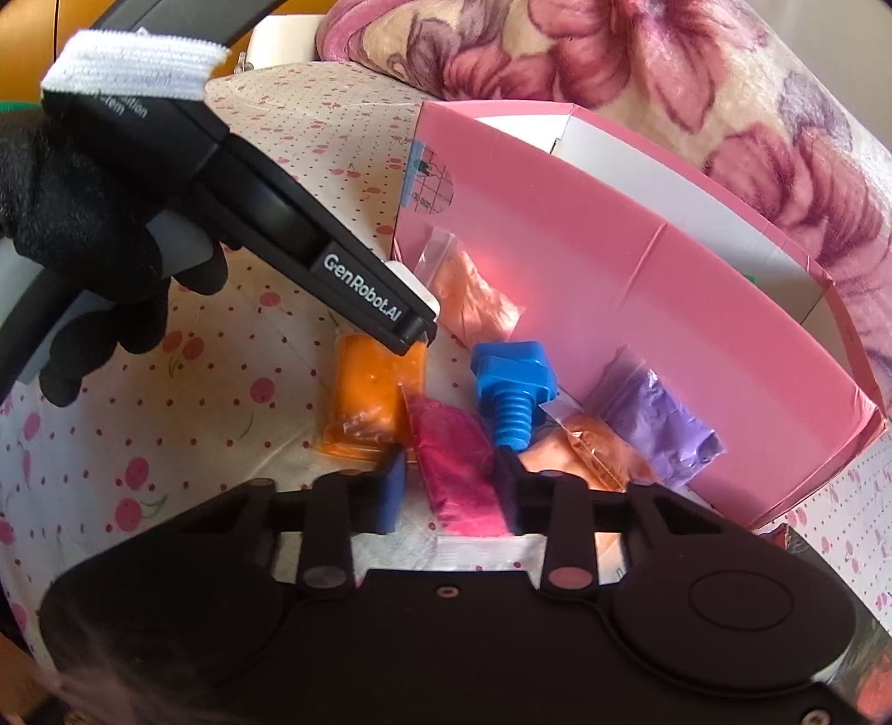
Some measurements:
Input: Before the grasp: does the blue plastic bolt at (515, 376) fit within a 17 mm grip aperture? (Y/N)
Output: N
